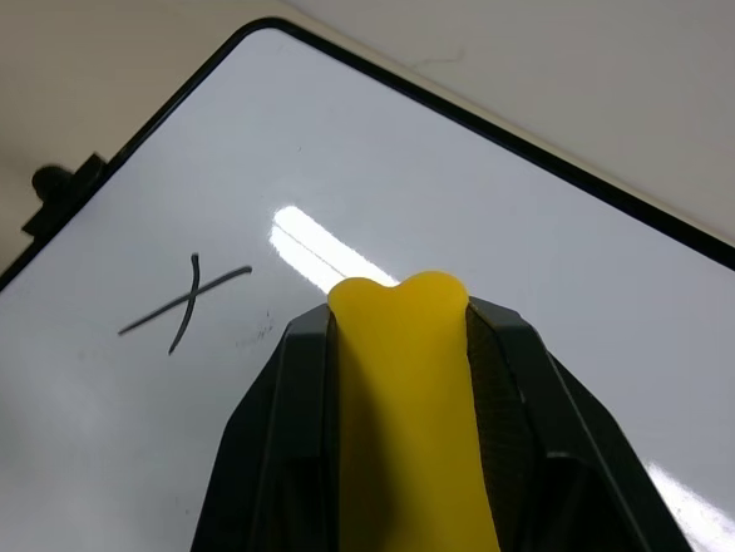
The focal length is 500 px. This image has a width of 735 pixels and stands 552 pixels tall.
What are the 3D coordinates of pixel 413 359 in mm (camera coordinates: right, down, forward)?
(9, 16, 95)

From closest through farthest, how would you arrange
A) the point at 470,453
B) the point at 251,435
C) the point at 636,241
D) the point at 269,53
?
the point at 251,435 < the point at 470,453 < the point at 636,241 < the point at 269,53

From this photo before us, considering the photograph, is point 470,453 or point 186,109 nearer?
point 470,453

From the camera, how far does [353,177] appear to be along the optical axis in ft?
0.467

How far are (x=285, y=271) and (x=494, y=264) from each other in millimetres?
56

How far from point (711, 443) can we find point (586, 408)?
0.062 metres

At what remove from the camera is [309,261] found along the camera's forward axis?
5.37 inches

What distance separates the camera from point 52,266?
14.8 cm

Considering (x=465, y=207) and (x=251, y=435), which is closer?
(x=251, y=435)

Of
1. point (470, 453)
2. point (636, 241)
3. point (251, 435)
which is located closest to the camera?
point (251, 435)

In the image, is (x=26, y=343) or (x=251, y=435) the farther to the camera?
(x=26, y=343)

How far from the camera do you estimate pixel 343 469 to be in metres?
0.088

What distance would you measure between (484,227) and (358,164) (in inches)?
1.60

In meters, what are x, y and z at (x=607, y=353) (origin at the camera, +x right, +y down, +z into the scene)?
(0.056, 0.018, 0.117)

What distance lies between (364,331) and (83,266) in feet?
0.329

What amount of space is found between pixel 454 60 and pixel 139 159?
502 millimetres

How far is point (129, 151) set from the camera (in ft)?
0.516

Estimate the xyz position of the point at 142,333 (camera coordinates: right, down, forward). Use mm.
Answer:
(-64, 16, 137)

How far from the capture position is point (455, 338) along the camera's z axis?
9.7cm

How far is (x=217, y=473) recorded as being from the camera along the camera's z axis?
0.062m

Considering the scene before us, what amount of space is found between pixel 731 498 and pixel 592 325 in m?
0.044

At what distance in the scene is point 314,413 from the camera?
66 millimetres

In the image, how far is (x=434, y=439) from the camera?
8.9 cm
